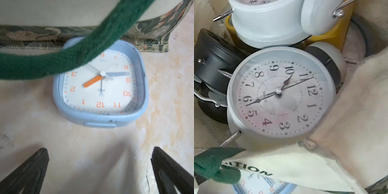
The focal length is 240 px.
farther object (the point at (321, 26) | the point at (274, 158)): the point at (321, 26)
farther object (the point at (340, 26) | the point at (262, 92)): the point at (340, 26)
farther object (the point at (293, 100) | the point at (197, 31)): the point at (197, 31)
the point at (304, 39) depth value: 27.6 cm
